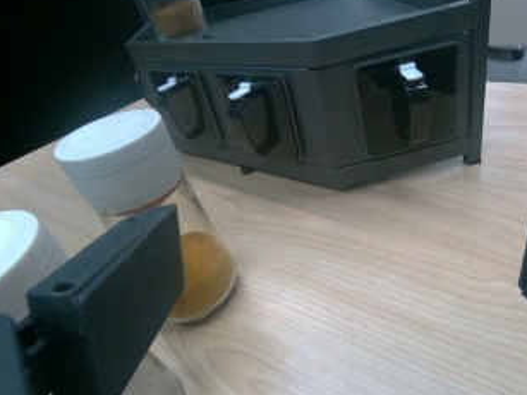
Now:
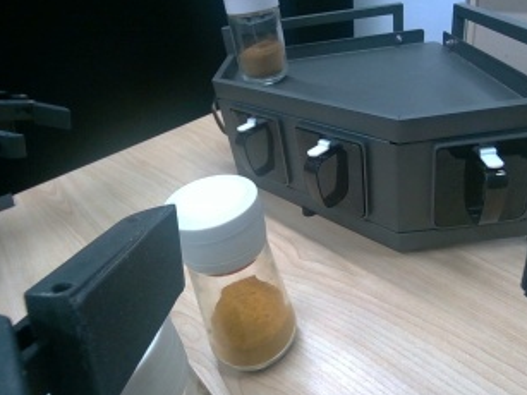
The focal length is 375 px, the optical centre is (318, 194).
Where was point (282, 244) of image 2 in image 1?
[221, 203]
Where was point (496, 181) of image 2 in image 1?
[419, 94]
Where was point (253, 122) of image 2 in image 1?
[173, 81]
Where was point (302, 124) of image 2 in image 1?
[221, 70]
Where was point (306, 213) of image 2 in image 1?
[245, 171]
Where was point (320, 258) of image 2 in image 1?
[260, 209]
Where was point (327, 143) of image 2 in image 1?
[247, 84]
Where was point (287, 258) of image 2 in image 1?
[227, 215]
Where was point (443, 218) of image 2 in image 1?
[376, 147]
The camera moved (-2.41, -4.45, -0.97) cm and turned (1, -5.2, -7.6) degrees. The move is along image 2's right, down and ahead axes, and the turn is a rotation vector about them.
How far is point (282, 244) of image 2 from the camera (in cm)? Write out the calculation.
In image 1: (221, 203)
Lens distortion: small
Without the rotation = (221, 203) rotated by (-1, 5.2, 7.6) degrees = (256, 199)
Disparity in y = 199 - 244 = -45 px
Pixels from centre = 199 - 194 = 5 px
Depth = (focal length * move down - pixels from centre * move ahead) / disparity = (375 * (-4.45) - 5 * (-0.97)) / (-45) = (-1668.75 - (-4.85)) / (-45) = -1663.9 / (-45) = 37.0 cm
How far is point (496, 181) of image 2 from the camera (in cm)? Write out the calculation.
In image 1: (419, 94)
Lens distortion: small
Without the rotation = (419, 94) rotated by (-1, 5.2, 7.6) degrees = (468, 115)
Disparity in y = 115 - 181 = -66 px
Pixels from centre = 115 - 194 = -79 px
Depth = (focal length * move down - pixels from centre * move ahead) / disparity = (375 * (-4.45) - (-79) * (-0.97)) / (-66) = (-1668.75 - 76.63) / (-66) = -1745.38 / (-66) = 26.4 cm
